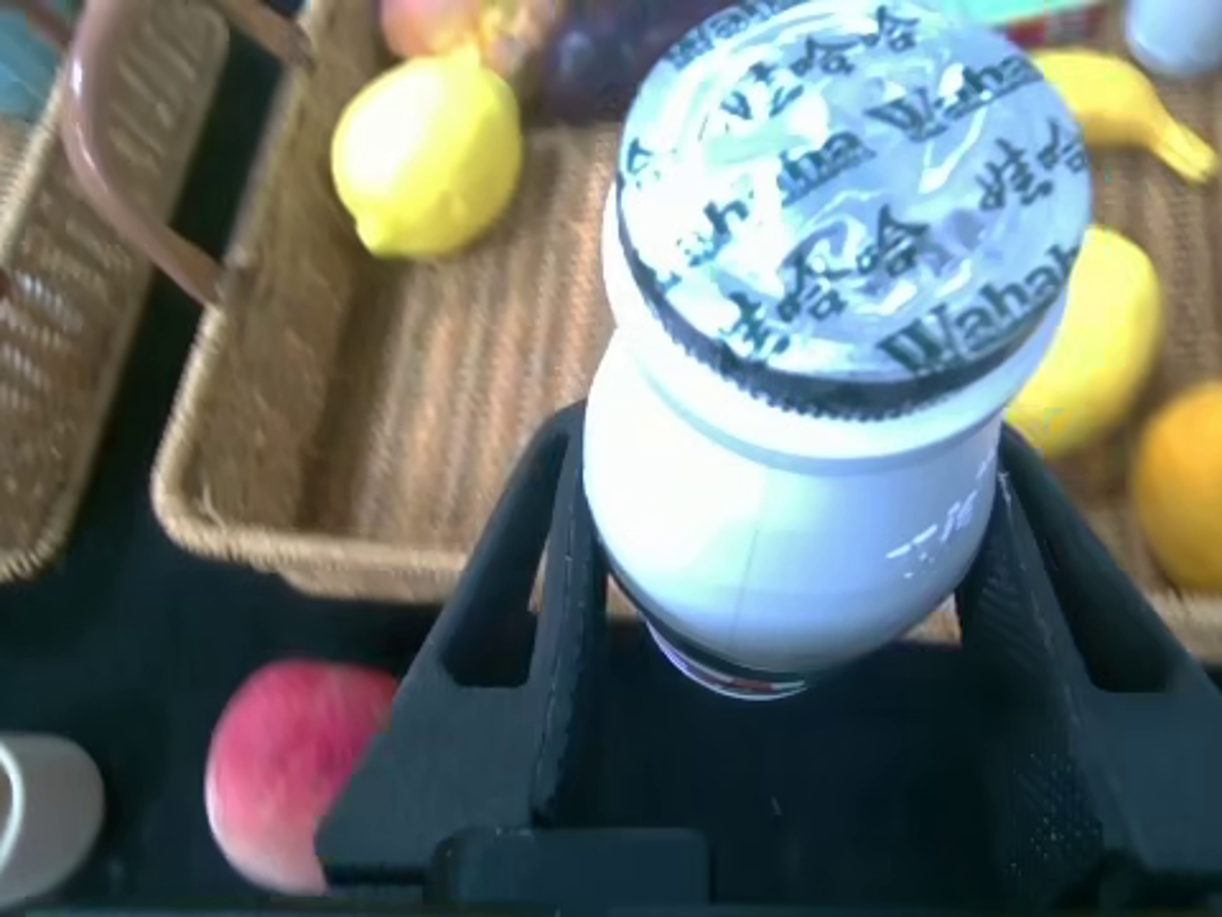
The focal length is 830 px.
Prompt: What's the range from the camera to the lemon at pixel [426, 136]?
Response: 0.305 metres

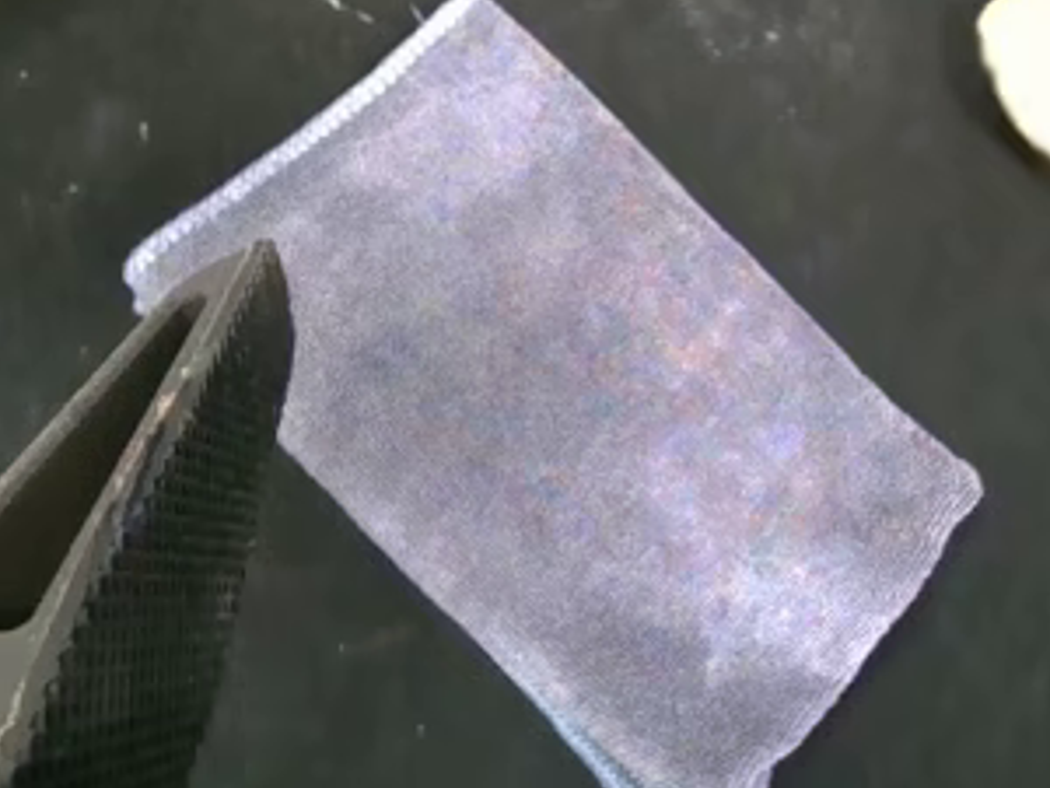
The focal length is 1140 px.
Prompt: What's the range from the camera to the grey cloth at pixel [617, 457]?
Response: 0.256 metres

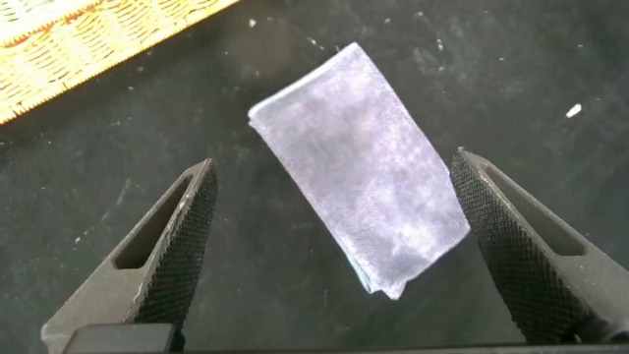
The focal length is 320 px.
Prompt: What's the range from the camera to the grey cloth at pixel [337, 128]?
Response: 0.257 metres

